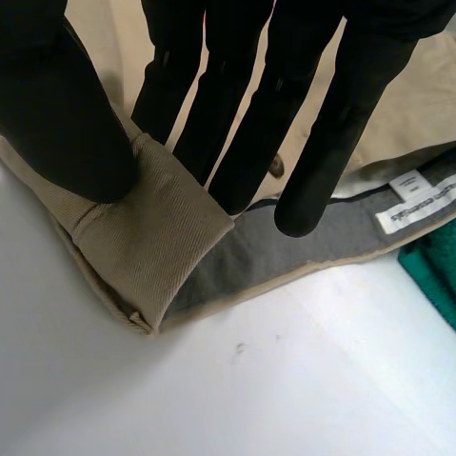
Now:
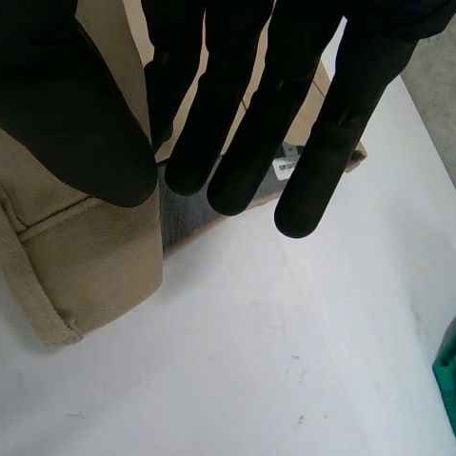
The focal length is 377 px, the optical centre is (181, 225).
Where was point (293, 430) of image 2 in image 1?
[232, 364]
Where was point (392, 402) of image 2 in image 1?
[365, 304]
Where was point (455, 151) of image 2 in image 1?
hidden
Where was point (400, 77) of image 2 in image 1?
hidden
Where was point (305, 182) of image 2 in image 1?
on the gripper
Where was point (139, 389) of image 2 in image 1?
out of view
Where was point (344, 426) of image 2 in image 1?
[309, 343]
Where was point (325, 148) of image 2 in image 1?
on the gripper
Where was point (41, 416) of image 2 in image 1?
out of view
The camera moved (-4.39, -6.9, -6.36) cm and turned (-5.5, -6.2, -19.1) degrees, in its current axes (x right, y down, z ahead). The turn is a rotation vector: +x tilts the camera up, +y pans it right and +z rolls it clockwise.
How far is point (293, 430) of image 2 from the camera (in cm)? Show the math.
In image 1: (232, 364)
Lens distortion: small
With the camera's turn undone = (232, 364) rotated by (5.5, 6.2, 19.1) degrees = (229, 342)
Shift in y = 342 − 430 = -88 px
Pixels from centre = 342 − 225 = 117 px
Depth = (focal length × move down − pixels from centre × move ahead) / shift = (377 × (-6.9) − 117 × (-6.36)) / (-88) = (-2601.3 − (-744.12)) / (-88) = -1857.18 / (-88) = 21.1 cm
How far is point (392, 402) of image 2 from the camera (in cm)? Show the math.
In image 1: (365, 304)
Lens distortion: small
With the camera's turn undone = (365, 304) rotated by (5.5, 6.2, 19.1) degrees = (380, 335)
Shift in y = 335 − 402 = -67 px
Pixels from centre = 335 − 225 = 110 px
Depth = (focal length × move down − pixels from centre × move ahead) / shift = (377 × (-6.9) − 110 × (-6.36)) / (-67) = (-2601.3 − (-699.6)) / (-67) = -1901.7 / (-67) = 28.4 cm
